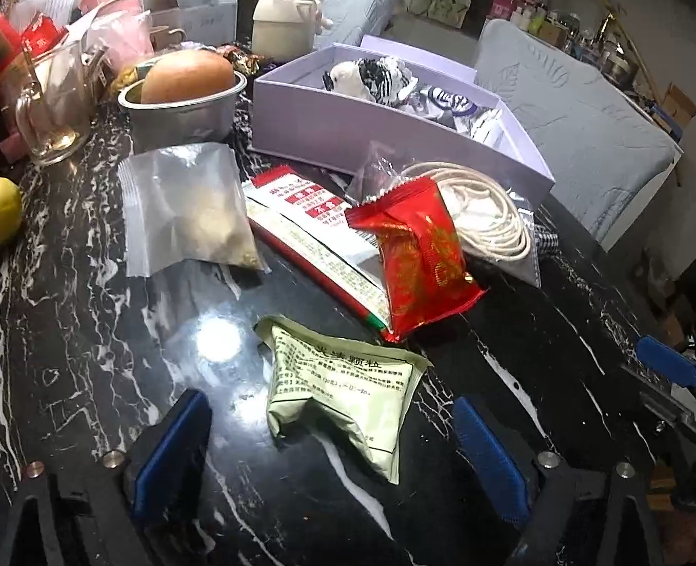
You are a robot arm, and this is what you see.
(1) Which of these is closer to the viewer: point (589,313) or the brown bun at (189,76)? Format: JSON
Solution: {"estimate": "brown bun at (189,76)"}
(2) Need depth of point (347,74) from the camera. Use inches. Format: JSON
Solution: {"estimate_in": 9.1}
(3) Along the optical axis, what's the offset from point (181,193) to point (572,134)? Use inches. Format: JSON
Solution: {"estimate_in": 11.8}
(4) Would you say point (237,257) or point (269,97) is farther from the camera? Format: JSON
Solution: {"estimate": "point (269,97)"}
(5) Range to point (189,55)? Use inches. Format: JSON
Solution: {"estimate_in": 6.2}
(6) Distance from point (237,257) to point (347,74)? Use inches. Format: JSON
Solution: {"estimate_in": 7.7}
